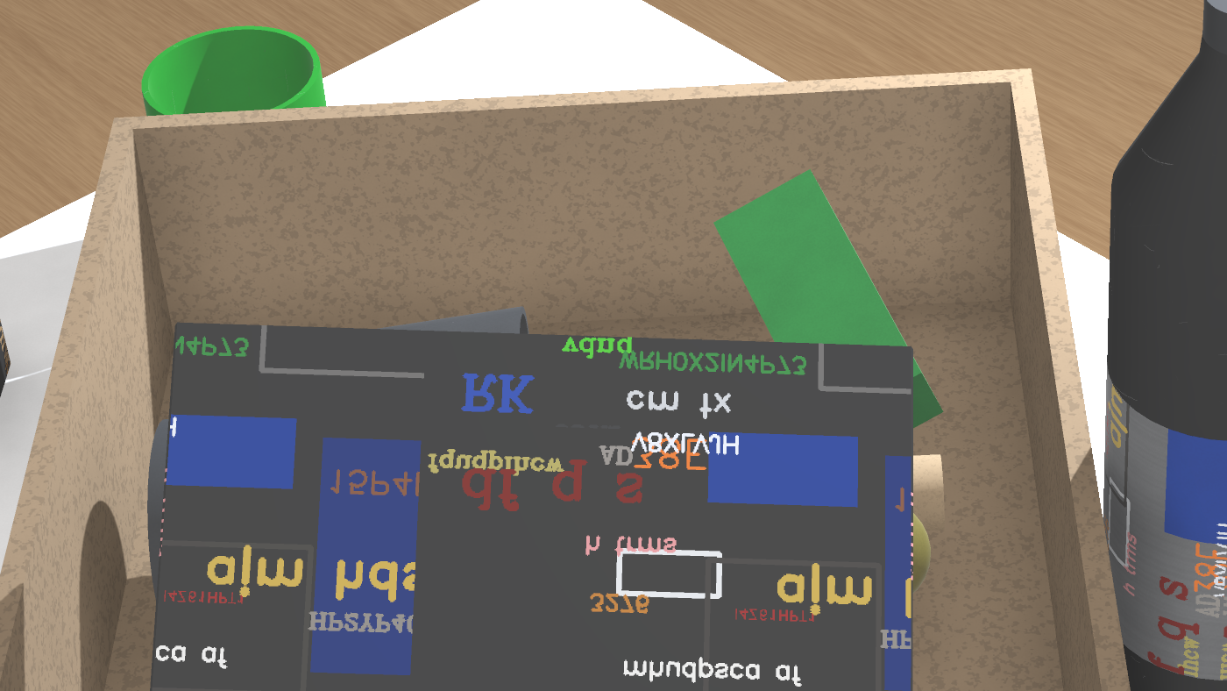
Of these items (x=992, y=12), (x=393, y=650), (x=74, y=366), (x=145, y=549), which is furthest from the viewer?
(x=992, y=12)

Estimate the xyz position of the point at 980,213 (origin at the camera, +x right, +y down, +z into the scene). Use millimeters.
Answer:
(162, -58, 1423)

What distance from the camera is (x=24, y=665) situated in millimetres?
1165

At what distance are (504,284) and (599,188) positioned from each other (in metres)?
0.068

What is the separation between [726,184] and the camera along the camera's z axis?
4.645 feet

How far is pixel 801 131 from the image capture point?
4.587 feet

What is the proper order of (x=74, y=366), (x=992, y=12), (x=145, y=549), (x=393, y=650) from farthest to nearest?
(x=992, y=12), (x=145, y=549), (x=74, y=366), (x=393, y=650)

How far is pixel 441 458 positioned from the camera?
3.659 feet

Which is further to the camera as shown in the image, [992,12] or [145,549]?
[992,12]

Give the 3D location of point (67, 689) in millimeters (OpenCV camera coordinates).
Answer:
(-208, 131, 1230)

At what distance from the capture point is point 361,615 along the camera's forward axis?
1.099 m

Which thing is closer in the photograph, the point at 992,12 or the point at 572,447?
the point at 572,447

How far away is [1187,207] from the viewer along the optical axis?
1084 mm

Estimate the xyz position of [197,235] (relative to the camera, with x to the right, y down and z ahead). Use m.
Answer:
(-0.186, -0.049, 1.437)

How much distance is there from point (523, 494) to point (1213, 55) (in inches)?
10.90

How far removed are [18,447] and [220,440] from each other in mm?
335

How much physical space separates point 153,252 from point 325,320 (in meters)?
0.085

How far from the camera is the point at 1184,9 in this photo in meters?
3.100

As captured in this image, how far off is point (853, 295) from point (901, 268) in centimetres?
13.4

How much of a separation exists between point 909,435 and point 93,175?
1989 millimetres

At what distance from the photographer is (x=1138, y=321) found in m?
1.120

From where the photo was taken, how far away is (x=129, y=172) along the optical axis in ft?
4.563

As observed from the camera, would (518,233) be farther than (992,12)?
No
